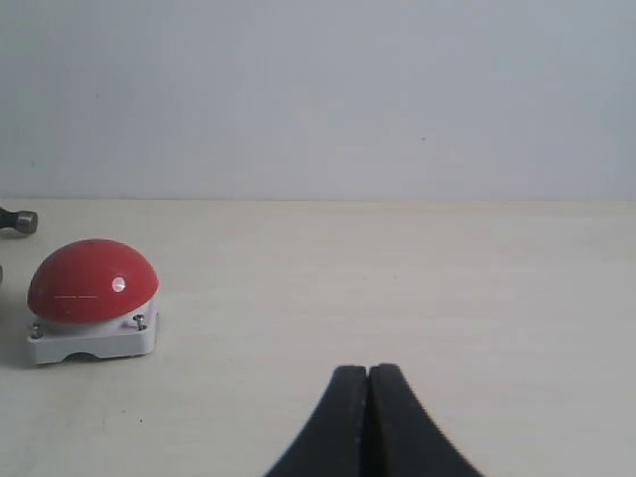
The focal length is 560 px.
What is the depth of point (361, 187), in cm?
69.0
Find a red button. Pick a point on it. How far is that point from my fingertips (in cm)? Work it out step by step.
Where the fingertips would meet: pixel (368, 408), depth ≈ 12.0 cm
Red button: pixel (92, 281), depth ≈ 40.9 cm
Ahead = object depth − fingertip depth = 40.9 − 12.0 = 28.9 cm
Right of the fingertips ≈ -19.7 cm
Down from the fingertips ≈ -1.2 cm
Straight-line distance = √(ahead² + right² + down²) = √(28.9² + (-19.7)² + (-1.2)²) = 35.0 cm
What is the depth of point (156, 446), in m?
0.353
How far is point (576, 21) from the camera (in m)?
0.600
